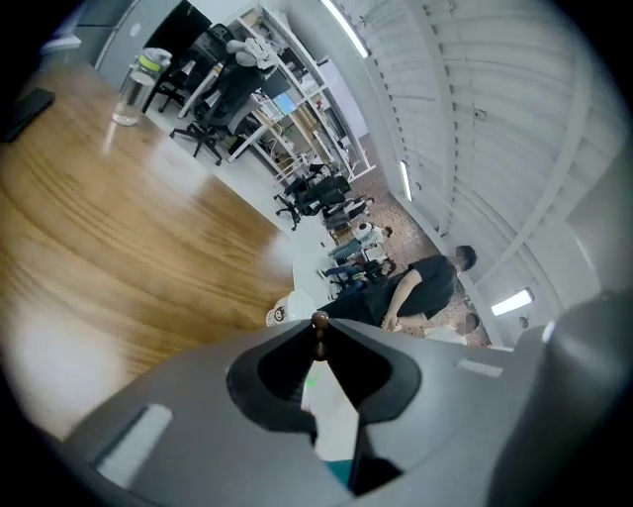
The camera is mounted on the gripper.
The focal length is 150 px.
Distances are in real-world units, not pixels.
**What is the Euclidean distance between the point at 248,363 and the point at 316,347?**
2.3 inches

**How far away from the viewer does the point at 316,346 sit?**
3.8 inches

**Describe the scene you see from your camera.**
You are looking past a dark gripper at a wooden table in a large indoor workspace, with the view tilted to one side. Beyond the table are black office chairs, white shelving full of items, and several people. A white ceiling with bright lights curves across the right side of the view.

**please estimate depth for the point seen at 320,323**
3.8 inches

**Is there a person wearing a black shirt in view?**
Yes, a person in a black shirt is standing beyond the gripper.

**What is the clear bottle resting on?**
The clear bottle is on the wooden table.

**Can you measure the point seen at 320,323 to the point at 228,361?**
2.5 inches

